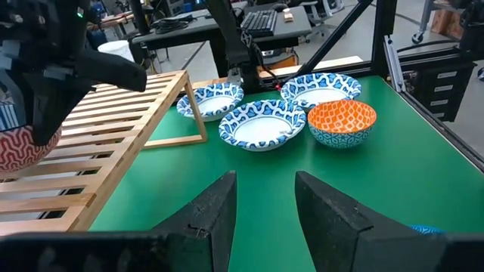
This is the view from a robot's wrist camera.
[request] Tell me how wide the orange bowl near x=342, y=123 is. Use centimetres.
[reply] 11.5
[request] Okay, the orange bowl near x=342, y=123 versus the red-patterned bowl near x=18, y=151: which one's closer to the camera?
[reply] red-patterned bowl
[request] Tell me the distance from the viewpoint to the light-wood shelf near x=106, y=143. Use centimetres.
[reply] 30.5
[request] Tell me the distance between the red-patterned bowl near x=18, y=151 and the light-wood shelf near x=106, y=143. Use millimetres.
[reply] 85
